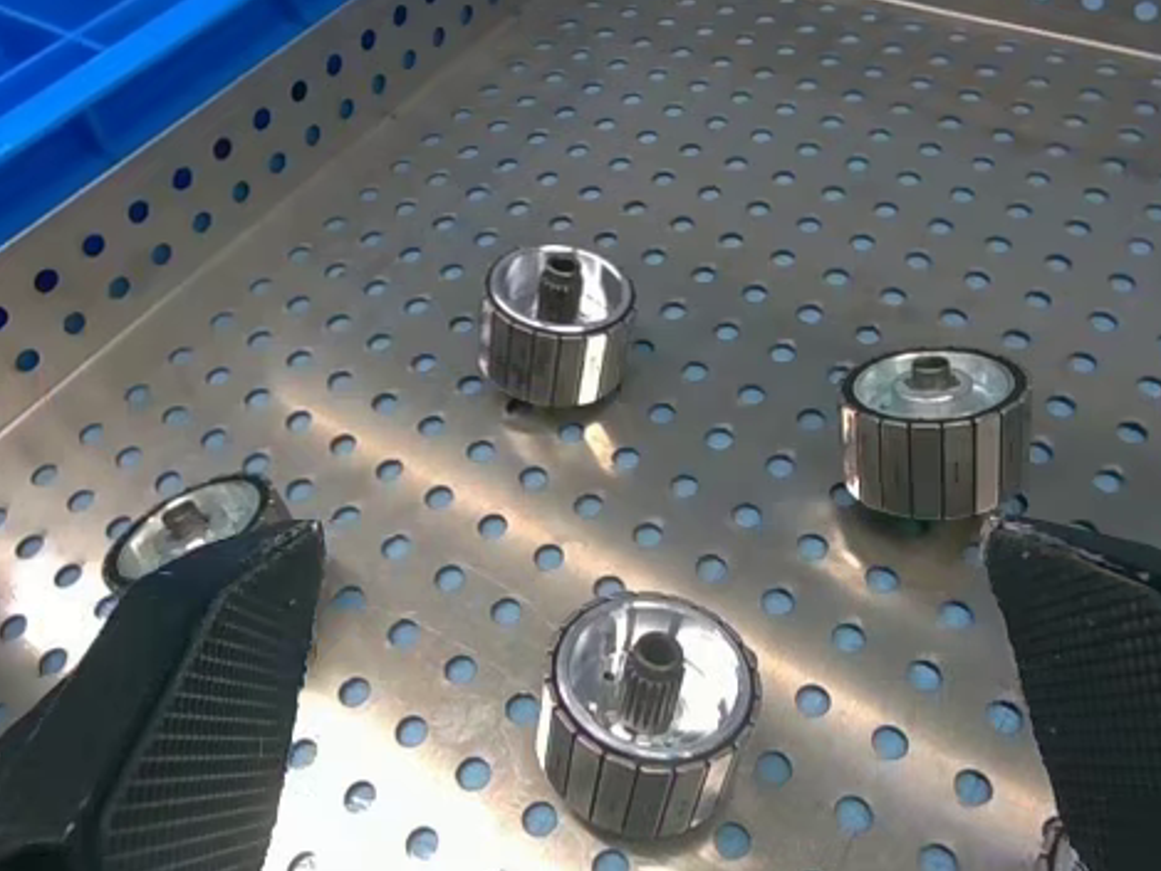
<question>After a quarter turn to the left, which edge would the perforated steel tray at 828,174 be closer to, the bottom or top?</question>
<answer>top</answer>
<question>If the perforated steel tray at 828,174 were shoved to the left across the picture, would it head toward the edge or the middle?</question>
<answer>the middle</answer>
